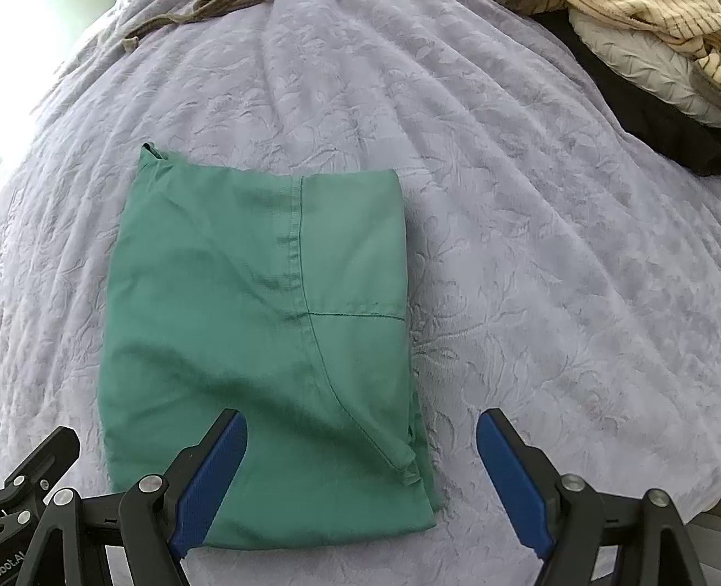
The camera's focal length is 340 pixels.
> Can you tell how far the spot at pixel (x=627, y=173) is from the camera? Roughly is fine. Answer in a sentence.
The image puts the spot at pixel (x=627, y=173) at a depth of 294 mm.
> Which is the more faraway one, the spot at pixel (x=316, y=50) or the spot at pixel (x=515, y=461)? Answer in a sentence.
Of the spot at pixel (x=316, y=50) and the spot at pixel (x=515, y=461), the one sitting further away is the spot at pixel (x=316, y=50).
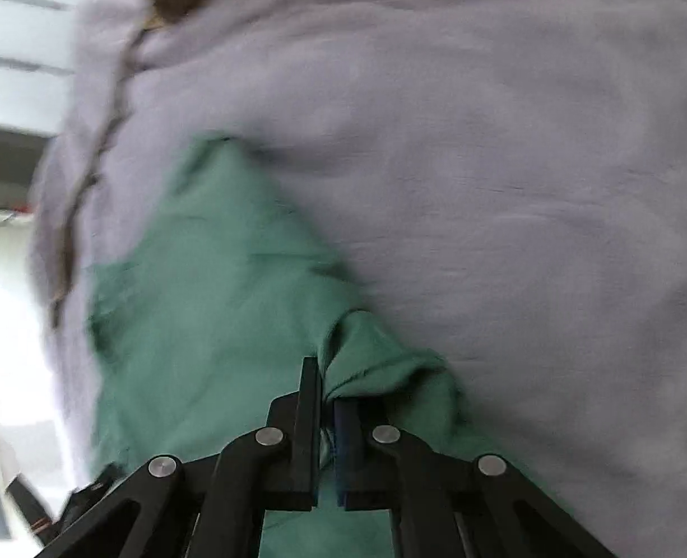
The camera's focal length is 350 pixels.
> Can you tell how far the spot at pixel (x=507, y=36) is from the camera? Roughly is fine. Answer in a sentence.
The image puts the spot at pixel (x=507, y=36) at a depth of 105 mm.
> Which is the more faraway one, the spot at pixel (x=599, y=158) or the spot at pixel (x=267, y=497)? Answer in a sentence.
Of the spot at pixel (x=599, y=158) and the spot at pixel (x=267, y=497), the one sitting further away is the spot at pixel (x=599, y=158).
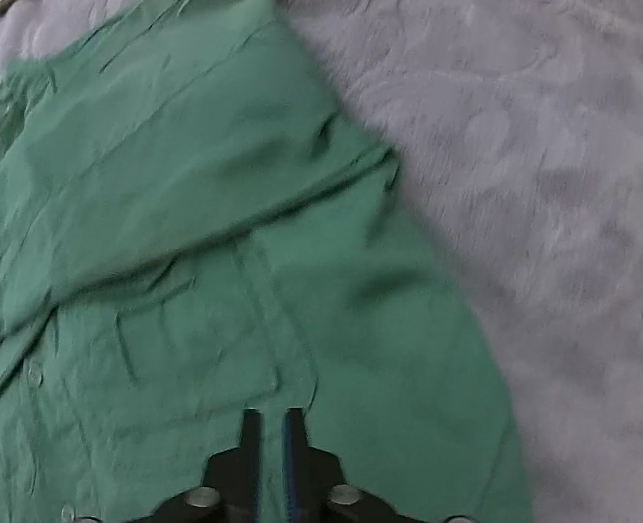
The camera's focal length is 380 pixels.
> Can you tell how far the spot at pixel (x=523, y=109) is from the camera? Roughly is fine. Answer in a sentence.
The image puts the spot at pixel (x=523, y=109) at a depth of 143 mm.
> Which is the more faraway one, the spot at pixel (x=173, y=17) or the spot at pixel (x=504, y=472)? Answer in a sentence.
Of the spot at pixel (x=173, y=17) and the spot at pixel (x=504, y=472), the one sitting further away is the spot at pixel (x=173, y=17).
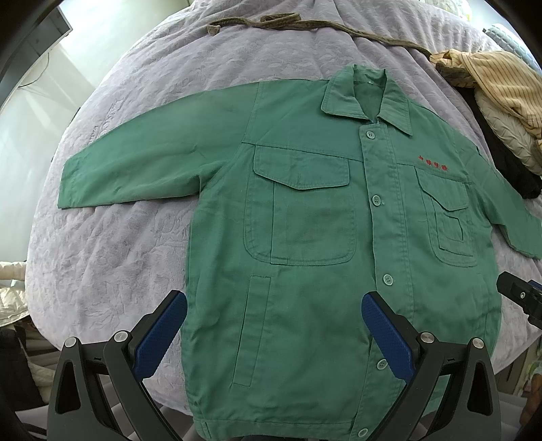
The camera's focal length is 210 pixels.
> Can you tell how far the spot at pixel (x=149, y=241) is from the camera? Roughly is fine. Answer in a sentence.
The image puts the spot at pixel (x=149, y=241) at a depth of 259 mm.
